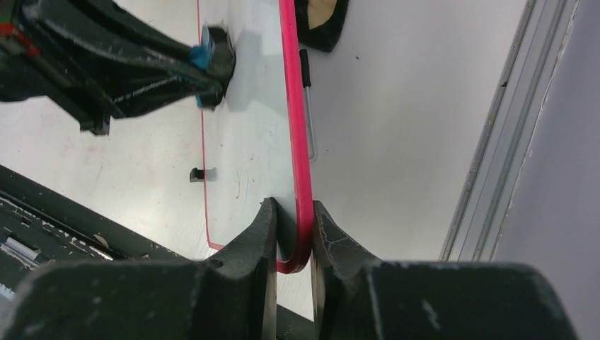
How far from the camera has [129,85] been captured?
0.718 ft

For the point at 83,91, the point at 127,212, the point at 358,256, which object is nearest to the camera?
the point at 358,256

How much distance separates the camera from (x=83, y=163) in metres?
0.475

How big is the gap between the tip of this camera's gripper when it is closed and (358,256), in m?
0.072

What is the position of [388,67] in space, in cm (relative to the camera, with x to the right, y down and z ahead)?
(11.4, -13.0, 38.4)

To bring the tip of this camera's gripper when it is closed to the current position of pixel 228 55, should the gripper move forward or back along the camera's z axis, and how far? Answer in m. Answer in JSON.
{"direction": "forward", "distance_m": 0.074}

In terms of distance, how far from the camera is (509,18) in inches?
14.14

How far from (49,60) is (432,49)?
378mm

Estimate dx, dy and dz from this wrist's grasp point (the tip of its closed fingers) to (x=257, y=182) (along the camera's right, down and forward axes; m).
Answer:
(-0.022, -0.010, 0.027)

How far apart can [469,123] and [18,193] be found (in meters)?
0.688

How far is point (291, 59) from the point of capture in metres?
0.129

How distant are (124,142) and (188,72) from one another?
301 mm

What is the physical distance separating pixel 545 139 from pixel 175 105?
0.472 m

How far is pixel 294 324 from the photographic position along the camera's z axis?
0.378m

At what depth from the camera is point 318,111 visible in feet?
1.304

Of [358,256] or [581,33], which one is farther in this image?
[581,33]

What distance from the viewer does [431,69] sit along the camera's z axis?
37.2 cm

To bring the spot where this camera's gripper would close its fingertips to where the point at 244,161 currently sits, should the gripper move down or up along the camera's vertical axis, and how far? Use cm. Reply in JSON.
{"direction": "up", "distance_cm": 2.3}

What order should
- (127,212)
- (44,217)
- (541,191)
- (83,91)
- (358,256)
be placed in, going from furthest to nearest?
1. (44,217)
2. (127,212)
3. (541,191)
4. (83,91)
5. (358,256)

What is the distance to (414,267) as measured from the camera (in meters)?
0.034

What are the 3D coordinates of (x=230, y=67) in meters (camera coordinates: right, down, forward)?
(-0.051, -0.078, 0.229)

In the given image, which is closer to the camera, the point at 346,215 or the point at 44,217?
the point at 346,215

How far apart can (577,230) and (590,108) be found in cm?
13.3

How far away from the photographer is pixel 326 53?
1.334ft

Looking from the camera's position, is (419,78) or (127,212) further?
(127,212)

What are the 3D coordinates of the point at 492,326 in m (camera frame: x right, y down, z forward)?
(0.019, 0.016, 0.030)

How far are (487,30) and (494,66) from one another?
4.6 cm
